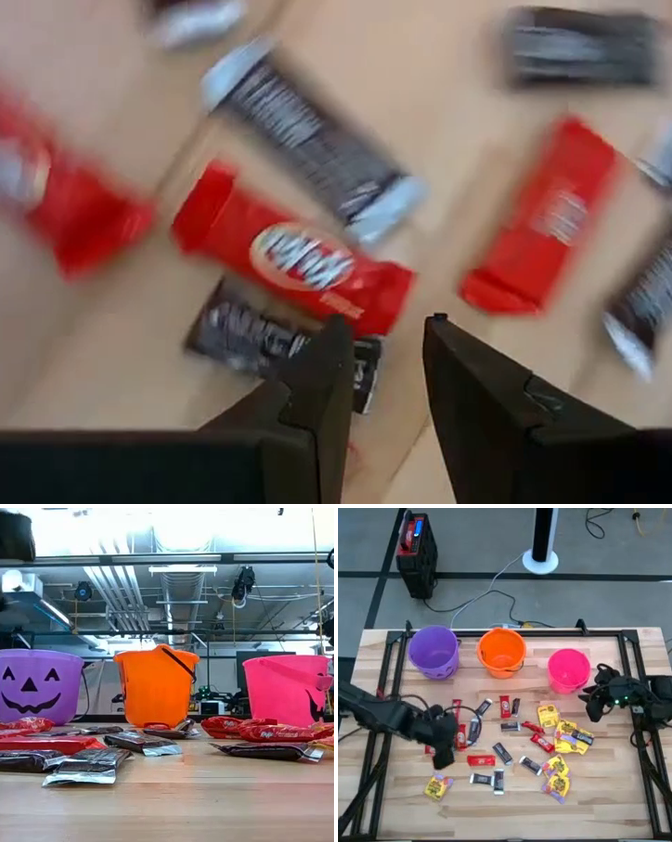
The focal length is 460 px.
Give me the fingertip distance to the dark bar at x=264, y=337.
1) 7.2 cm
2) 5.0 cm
1
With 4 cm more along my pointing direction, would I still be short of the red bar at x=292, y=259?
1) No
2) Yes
2
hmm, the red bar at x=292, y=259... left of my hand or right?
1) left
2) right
1
